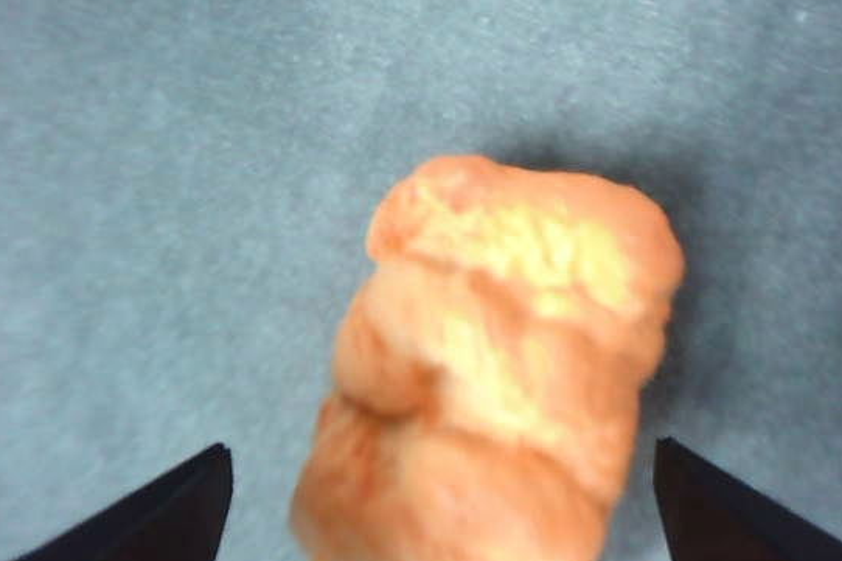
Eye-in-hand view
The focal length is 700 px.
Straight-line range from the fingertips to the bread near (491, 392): 0.8 inches.
